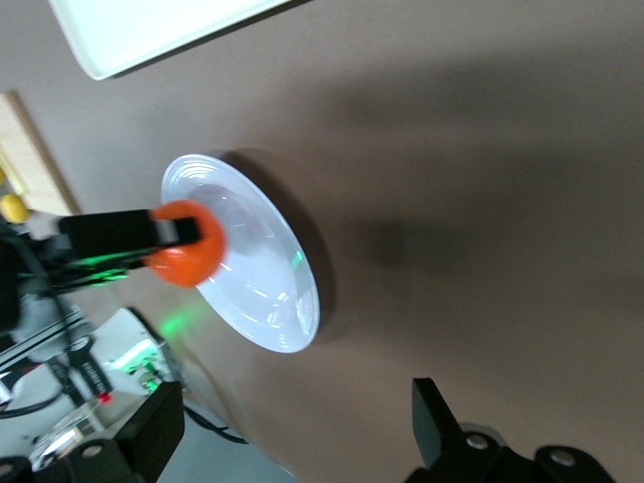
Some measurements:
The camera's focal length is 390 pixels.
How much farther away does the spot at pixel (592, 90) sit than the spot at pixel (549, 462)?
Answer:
About 0.076 m.
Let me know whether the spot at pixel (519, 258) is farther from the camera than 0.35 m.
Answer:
No
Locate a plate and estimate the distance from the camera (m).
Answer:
(258, 277), 0.410 m
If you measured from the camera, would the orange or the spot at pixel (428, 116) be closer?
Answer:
Closer: the spot at pixel (428, 116)
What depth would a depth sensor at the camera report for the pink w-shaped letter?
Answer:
The camera can't see the pink w-shaped letter from here.
